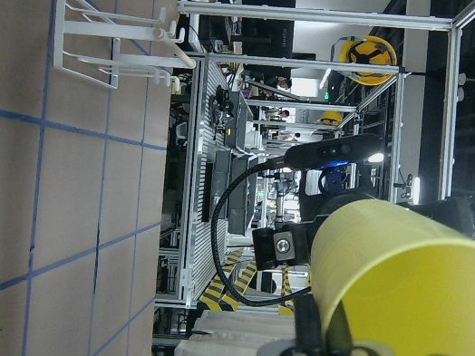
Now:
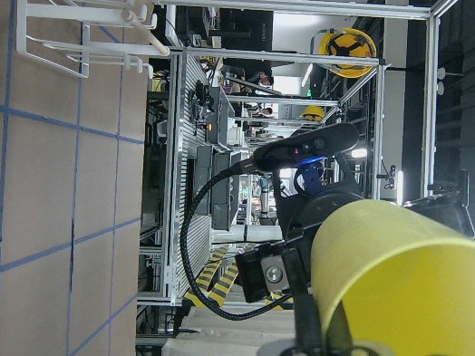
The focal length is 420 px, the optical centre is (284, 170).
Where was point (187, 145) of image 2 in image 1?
[206, 149]
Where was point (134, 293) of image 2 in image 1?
[152, 296]
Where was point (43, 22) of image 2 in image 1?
[78, 37]
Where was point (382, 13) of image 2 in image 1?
[404, 23]
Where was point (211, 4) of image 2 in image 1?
[234, 13]
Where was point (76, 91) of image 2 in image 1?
[106, 102]
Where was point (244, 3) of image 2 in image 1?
[267, 12]
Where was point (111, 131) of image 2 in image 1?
[136, 139]
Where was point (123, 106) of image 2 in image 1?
[148, 114]
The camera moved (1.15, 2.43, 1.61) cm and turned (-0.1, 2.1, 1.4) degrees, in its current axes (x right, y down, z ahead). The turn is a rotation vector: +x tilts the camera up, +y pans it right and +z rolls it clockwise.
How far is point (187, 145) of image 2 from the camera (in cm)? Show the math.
Match in image 1: (206, 149)
Lens distortion: small
Without the rotation = (206, 149) rotated by (0.1, -2.1, -1.4) degrees = (189, 150)
Shift in y = 150 - 145 = 5 px, too small to triangulate
Estimated depth ≈ 207.3 cm
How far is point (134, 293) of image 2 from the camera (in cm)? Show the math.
Match in image 1: (152, 296)
Lens distortion: small
Without the rotation = (152, 296) rotated by (0.1, -2.1, -1.4) degrees = (138, 300)
Shift in y = 300 - 293 = 7 px, too small to triangulate
Estimated depth ≈ 131.1 cm
